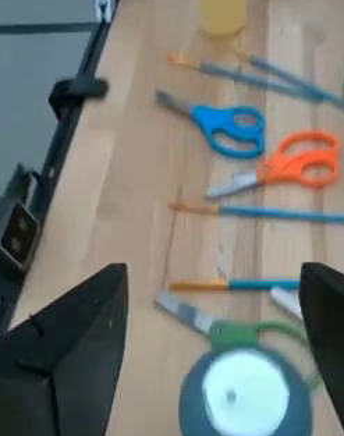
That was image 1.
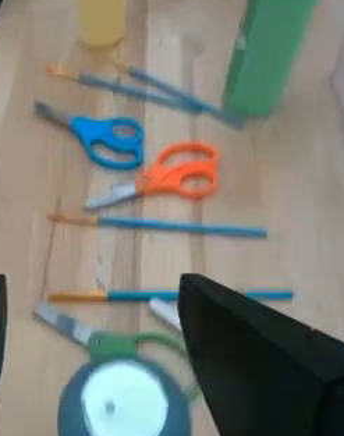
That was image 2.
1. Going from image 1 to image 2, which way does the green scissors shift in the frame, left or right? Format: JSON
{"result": "left"}
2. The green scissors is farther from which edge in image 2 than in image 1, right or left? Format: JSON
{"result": "right"}
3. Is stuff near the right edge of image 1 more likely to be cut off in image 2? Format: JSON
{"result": "no"}
